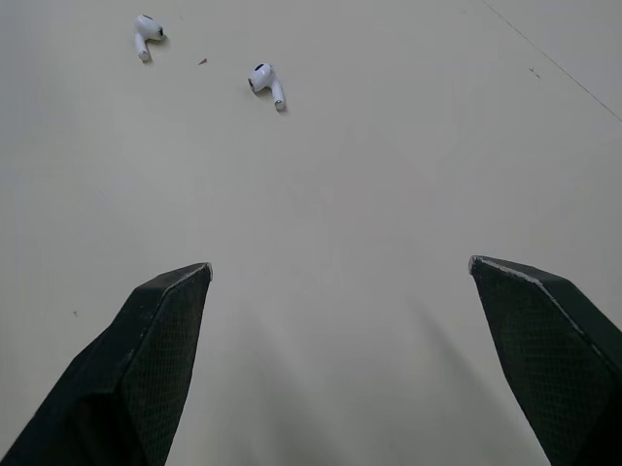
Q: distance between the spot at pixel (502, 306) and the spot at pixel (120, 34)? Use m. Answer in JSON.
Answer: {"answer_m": 0.260}
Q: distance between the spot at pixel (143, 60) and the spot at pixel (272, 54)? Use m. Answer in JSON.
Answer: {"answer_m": 0.077}
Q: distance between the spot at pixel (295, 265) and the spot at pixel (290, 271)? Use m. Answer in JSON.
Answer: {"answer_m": 0.004}
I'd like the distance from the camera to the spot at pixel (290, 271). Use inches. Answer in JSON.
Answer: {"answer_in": 6.5}
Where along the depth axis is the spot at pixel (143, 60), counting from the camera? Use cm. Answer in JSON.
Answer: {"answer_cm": 22.6}
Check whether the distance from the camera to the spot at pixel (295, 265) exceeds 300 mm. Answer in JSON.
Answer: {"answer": false}
